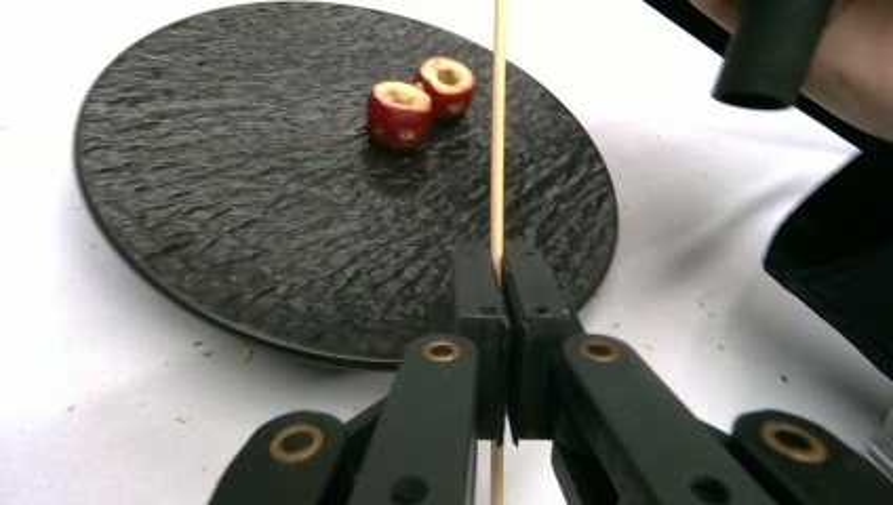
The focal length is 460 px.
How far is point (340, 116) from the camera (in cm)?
20.6
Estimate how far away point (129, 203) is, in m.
0.14
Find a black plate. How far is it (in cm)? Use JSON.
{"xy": [293, 226], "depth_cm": 15.8}
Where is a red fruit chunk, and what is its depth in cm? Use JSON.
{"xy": [399, 104], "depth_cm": 19.2}
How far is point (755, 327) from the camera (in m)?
0.21
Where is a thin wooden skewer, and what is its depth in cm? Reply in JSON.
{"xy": [498, 264], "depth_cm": 9.9}
